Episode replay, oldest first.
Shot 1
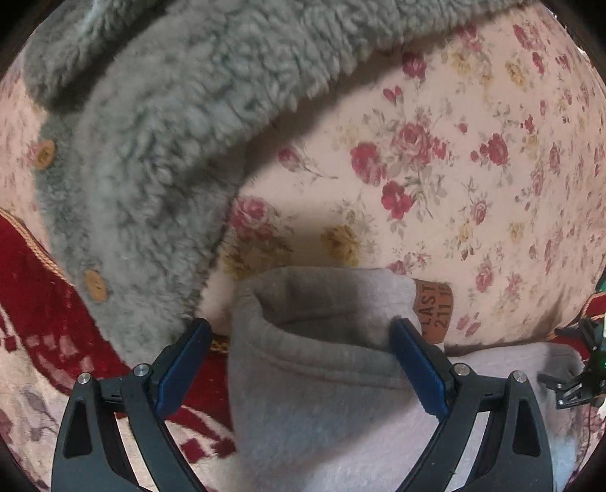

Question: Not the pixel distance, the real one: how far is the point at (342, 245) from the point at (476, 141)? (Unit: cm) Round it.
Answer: 13

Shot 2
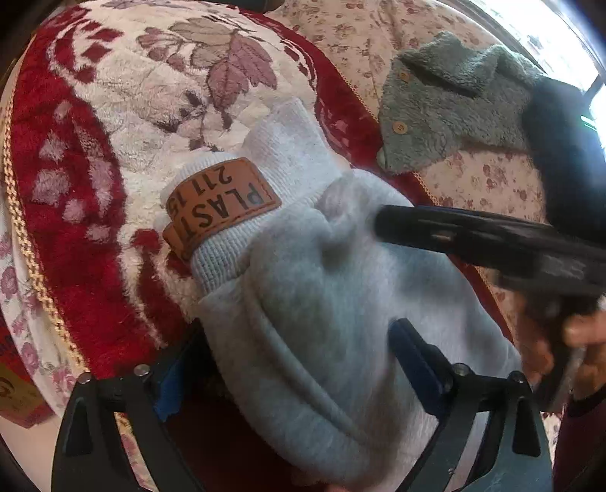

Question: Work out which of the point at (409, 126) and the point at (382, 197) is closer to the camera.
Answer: point at (382, 197)

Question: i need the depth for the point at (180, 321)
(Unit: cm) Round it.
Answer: 11

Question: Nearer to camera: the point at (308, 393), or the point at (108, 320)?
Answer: point at (308, 393)

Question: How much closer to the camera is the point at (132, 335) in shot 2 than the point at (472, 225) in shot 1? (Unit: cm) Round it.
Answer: 5

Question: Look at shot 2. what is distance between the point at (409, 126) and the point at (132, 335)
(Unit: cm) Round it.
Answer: 46

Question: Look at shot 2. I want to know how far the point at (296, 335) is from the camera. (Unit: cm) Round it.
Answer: 6

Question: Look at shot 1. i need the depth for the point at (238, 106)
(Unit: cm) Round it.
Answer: 7

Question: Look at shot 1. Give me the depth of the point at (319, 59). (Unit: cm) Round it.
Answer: 7

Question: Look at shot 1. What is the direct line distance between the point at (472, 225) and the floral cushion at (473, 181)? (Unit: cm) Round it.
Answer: 3

